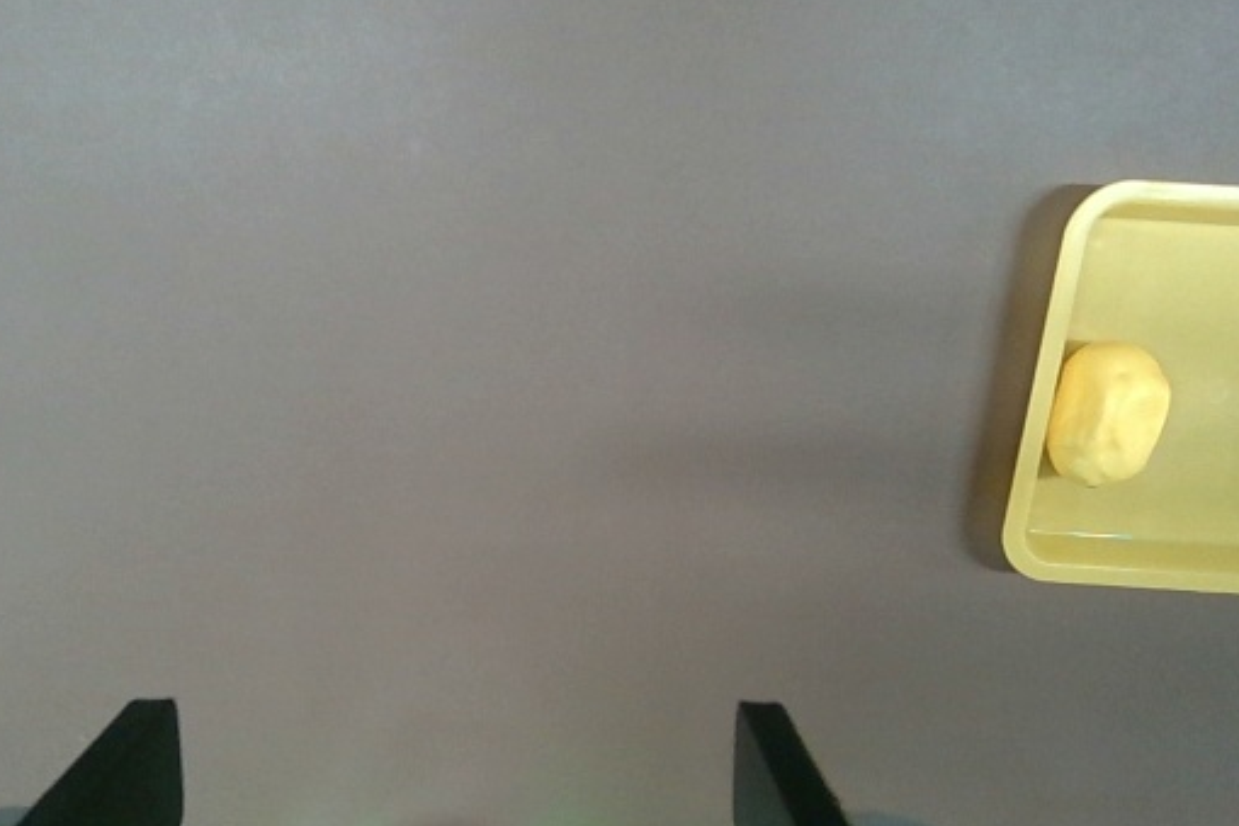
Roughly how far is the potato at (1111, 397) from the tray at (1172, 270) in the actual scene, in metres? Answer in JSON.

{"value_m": 0.096}

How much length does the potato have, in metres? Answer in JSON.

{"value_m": 0.087}

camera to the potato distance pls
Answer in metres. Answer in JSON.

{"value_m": 0.550}

